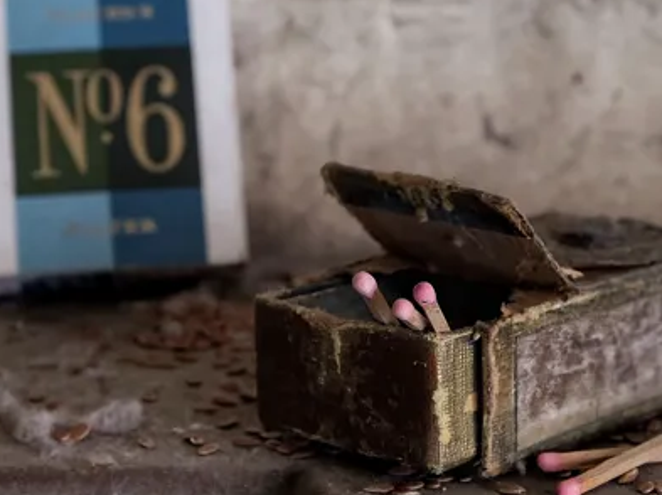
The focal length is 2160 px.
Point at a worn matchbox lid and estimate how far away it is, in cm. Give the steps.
Pixel: (447, 228)
Edge pixels: (322, 177), (571, 282)
Size in the image = √((571 − 322)² + (282 − 177)²) = 270 px
True size ≈ 3.3 cm
Distance = focal length × true size / size in the image = 2160 × 3.3 / 270 = 26.4 cm
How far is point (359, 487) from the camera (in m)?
0.25
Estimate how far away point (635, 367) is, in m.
0.27
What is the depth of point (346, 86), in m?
0.33
